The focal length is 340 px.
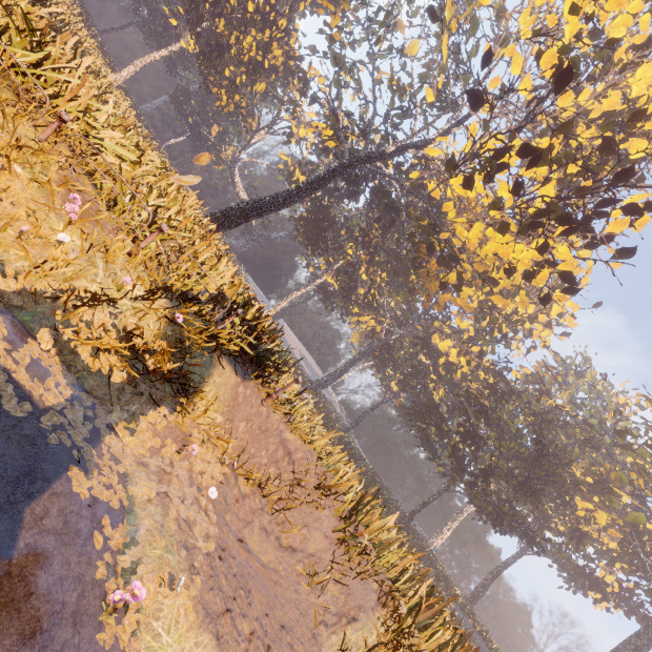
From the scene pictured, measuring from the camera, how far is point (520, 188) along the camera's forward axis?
13536 mm

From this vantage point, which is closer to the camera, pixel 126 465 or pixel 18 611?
pixel 18 611

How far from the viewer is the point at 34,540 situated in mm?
2615

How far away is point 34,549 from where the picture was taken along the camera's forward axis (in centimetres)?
257

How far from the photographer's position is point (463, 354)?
37.5 m

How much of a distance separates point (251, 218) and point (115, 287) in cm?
1422

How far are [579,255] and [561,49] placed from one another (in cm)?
915

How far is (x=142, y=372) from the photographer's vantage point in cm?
514

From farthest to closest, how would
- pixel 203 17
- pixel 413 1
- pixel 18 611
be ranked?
pixel 203 17 > pixel 413 1 > pixel 18 611

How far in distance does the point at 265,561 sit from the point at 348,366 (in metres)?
35.8

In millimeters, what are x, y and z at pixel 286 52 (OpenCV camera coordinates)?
(-4387, -30392, 37661)

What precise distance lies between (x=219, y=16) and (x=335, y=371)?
37089mm

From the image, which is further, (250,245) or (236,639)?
(250,245)

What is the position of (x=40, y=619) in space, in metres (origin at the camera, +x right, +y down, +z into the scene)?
(-2.01, 2.07, 2.34)

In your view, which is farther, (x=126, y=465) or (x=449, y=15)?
(x=449, y=15)

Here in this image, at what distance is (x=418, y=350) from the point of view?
4186 centimetres

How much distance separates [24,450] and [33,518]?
2.04ft

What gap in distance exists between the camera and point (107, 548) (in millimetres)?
3236

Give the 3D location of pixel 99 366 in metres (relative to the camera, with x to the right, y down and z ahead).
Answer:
(-3.07, 0.55, 4.53)

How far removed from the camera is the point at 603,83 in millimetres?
18023

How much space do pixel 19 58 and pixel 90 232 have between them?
3360 mm

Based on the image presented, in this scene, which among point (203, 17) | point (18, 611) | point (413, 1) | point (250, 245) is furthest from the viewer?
point (250, 245)

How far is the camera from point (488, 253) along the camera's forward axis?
18.2 meters
